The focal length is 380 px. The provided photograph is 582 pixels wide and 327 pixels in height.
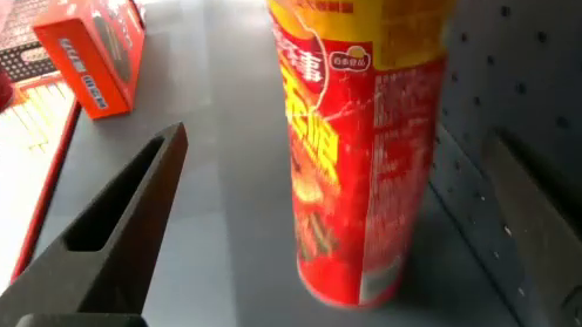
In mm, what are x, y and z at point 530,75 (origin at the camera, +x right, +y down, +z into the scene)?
(106, -39, 163)

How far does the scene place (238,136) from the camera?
1.198 feet

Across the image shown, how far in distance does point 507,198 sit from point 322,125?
0.063m

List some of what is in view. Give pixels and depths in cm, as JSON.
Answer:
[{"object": "can", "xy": [357, 136], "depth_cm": 13.2}]

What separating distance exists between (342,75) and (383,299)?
0.497ft

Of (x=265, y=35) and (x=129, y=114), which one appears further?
(x=265, y=35)

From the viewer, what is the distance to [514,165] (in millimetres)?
102

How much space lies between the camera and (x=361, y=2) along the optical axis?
0.324 ft

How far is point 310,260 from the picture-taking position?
21.1cm

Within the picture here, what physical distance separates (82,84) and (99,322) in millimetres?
351

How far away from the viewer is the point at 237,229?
0.954ft

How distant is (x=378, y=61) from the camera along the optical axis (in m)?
0.111

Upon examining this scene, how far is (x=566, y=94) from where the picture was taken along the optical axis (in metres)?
0.146

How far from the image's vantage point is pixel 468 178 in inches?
9.01

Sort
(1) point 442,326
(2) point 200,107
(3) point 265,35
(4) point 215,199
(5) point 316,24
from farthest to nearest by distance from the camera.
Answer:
1. (3) point 265,35
2. (2) point 200,107
3. (4) point 215,199
4. (1) point 442,326
5. (5) point 316,24

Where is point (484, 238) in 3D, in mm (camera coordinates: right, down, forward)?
(115, 45, 226)

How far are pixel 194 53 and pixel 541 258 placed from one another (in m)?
0.463

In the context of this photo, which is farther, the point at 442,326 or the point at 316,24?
the point at 442,326
